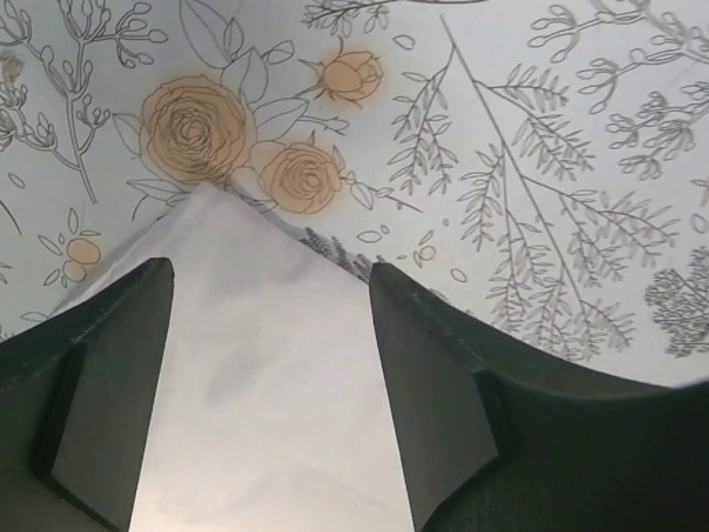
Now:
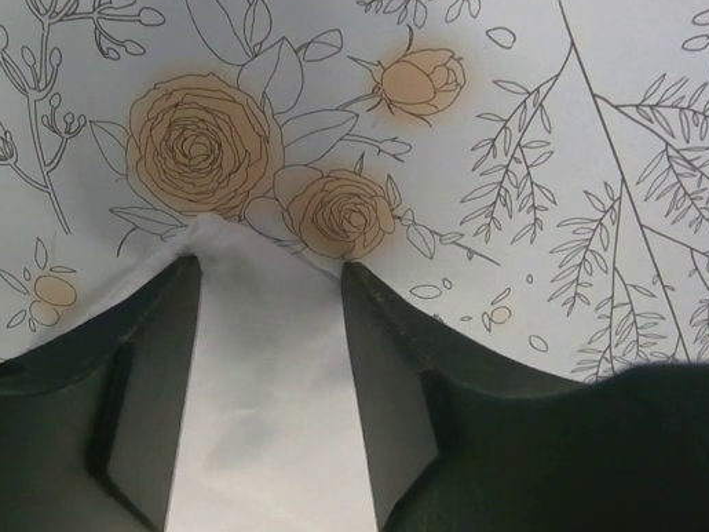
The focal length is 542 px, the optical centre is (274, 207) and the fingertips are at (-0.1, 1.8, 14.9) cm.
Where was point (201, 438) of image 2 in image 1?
[201, 374]
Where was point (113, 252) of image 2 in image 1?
[129, 217]
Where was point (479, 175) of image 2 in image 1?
[399, 143]
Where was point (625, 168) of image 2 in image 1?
[503, 133]
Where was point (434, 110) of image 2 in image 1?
[362, 96]
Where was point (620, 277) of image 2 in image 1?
[512, 218]
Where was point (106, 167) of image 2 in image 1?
[124, 149]
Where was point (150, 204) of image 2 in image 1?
[158, 176]
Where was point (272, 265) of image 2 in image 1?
[251, 223]
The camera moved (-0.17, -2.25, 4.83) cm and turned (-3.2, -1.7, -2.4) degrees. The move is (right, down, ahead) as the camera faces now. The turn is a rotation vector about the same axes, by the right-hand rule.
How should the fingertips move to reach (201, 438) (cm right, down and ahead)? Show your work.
Match in image 1: (201, 374)
Lens distortion: small
With the camera's turn undone = (201, 374) rotated by (3.2, 1.7, 2.4) degrees = (212, 338)
Disparity in y = 338 - 438 = -100 px
Pixels from centre = 338 - 207 = 131 px
Depth = (focal length * move down - pixels from centre * move ahead) / disparity = (542 * (-2.25) - 131 * 4.83) / (-100) = (-1219.5 - 632.73) / (-100) = -1852.23 / (-100) = 18.5 cm
Right of the camera = (x - centre x) * depth / focal length = (201 - 274) * 18.5 / 542 = -2.5 cm
Down from the camera = (y - centre y) * depth / focal length = (438 - 207) * 18.5 / 542 = 7.9 cm
From the fingertips = (right, down, depth) - fingertips = (-2.5, 7.9, 18.5) - (-0.1, 1.8, 14.9) = (-2.4, 6.1, 3.6) cm
If I closed now, would that point be between the fingertips? no
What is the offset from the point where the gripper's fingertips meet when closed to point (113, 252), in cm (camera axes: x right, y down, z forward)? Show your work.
Match in image 1: (129, 217)
Lens distortion: small
With the camera's turn undone = (129, 217) rotated by (3.2, 1.7, 2.4) degrees = (146, 181)
Disparity in y = 181 - 252 = -71 px
Pixels from centre = 181 - 207 = -26 px
Depth = (focal length * move down - pixels from centre * move ahead) / disparity = (542 * (-2.25) - (-26) * 4.83) / (-71) = (-1219.5 - (-125.58)) / (-71) = -1093.92 / (-71) = 15.4 cm
Right of the camera = (x - centre x) * depth / focal length = (113 - 274) * 15.4 / 542 = -4.6 cm
Down from the camera = (y - centre y) * depth / focal length = (252 - 207) * 15.4 / 542 = 1.3 cm
From the fingertips = (right, down, depth) - fingertips = (-4.6, 1.3, 15.4) - (-0.1, 1.8, 14.9) = (-4.5, -0.5, 0.5) cm
If I closed now, would that point be between the fingertips? maybe
